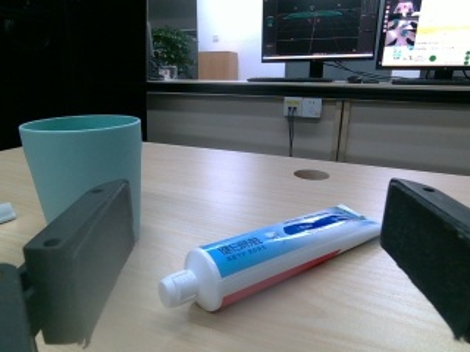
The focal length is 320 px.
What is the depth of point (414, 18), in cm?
145.4
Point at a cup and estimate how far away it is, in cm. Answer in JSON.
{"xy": [82, 150], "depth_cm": 21.1}
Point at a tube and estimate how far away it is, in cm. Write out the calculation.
Position in the image: (234, 267)
Edge pixels: (257, 231), (278, 281)
Size in pixels = sqrt((278 - 257)^2 + (281 - 231)^2) = 54 px
True size: about 3.4 cm
Distance = focal length * true size / size in pixels = 320 * 3.4 / 54 = 20.1 cm
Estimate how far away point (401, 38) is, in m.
1.503
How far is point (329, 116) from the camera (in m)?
1.432
